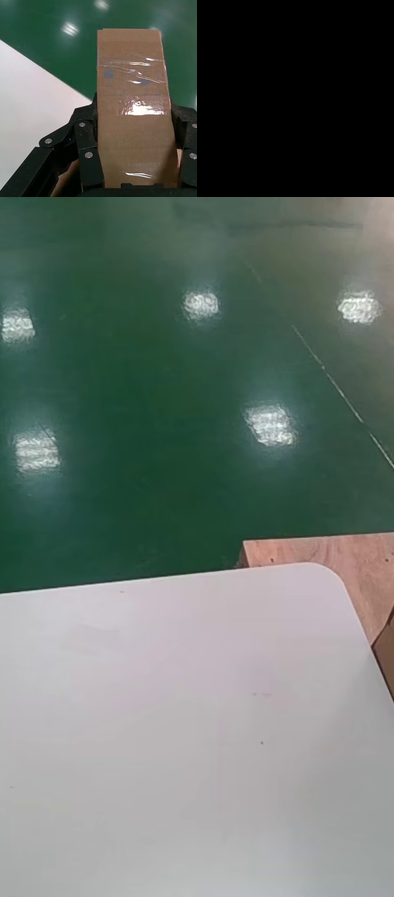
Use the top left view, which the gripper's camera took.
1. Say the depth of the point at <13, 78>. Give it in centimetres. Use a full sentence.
The distance from the camera to the point at <13, 78> is 67.9 centimetres.
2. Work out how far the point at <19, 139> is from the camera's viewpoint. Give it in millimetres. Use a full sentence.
Relative to the camera, the point at <19, 139> sits at a depth of 588 millimetres.
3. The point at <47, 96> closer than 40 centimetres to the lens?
Nope.
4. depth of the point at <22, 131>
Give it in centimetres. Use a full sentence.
Measured from the camera, the point at <22, 131> is 59.9 centimetres away.
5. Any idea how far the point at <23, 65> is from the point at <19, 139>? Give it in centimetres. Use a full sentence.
The segment joining the point at <23, 65> and the point at <19, 139> has a length of 26.2 centimetres.
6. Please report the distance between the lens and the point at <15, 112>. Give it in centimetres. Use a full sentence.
The point at <15, 112> is at a depth of 62.4 centimetres.
